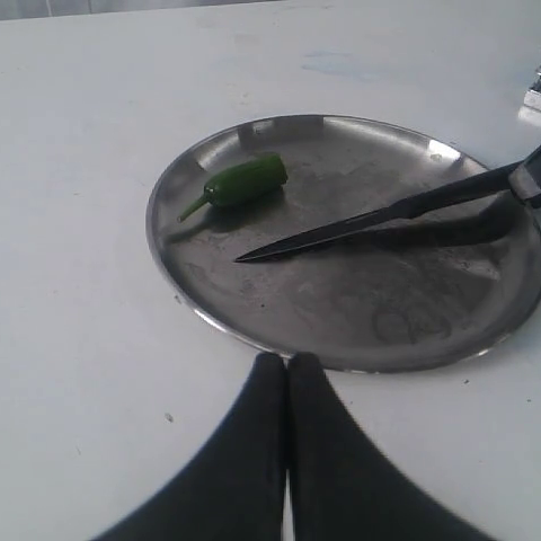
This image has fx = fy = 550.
gap fingertips the pepper	27.2 cm.
the plate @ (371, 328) depth estimate	30.3 cm.
